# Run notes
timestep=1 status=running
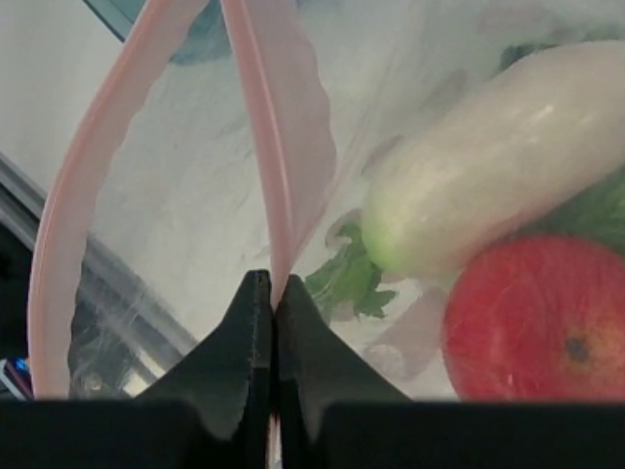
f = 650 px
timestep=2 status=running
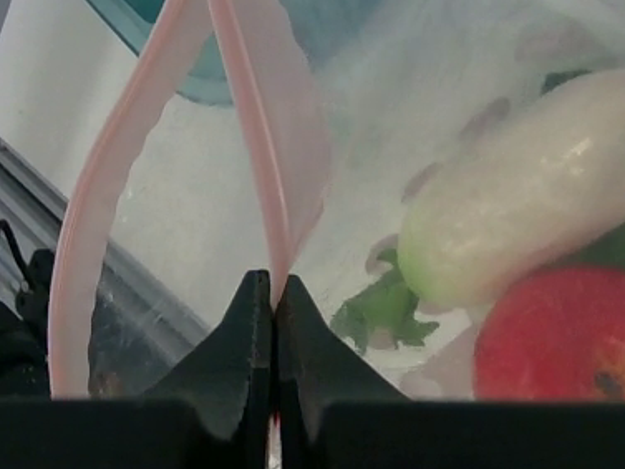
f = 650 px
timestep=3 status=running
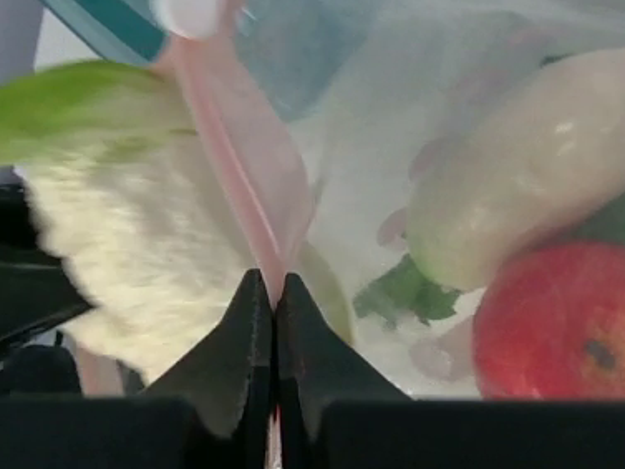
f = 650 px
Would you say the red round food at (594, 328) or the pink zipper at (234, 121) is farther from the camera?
The red round food.
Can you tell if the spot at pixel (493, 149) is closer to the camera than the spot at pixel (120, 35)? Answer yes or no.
Yes.
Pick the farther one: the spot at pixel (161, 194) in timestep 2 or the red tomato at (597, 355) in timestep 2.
The spot at pixel (161, 194) in timestep 2.
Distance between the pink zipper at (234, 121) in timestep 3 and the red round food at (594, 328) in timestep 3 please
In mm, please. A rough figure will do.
150 mm.
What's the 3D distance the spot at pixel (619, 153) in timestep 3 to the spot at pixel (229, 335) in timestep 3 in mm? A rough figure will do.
194 mm.
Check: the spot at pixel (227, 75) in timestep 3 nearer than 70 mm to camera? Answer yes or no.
No.
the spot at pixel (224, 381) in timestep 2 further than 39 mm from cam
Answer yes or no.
Yes.
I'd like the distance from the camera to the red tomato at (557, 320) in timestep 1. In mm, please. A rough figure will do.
241 mm.
